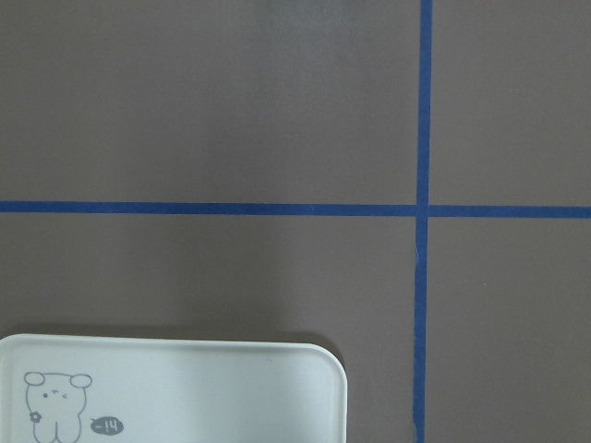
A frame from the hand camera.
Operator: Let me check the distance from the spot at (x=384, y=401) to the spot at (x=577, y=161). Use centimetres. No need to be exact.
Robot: 26 centimeters
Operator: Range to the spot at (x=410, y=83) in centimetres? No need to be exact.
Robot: 36 centimeters
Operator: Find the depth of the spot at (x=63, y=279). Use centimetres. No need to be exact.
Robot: 37 centimeters
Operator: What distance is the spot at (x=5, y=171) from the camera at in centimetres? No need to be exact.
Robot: 38 centimeters
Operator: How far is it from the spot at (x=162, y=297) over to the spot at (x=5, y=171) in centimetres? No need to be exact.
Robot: 18 centimeters
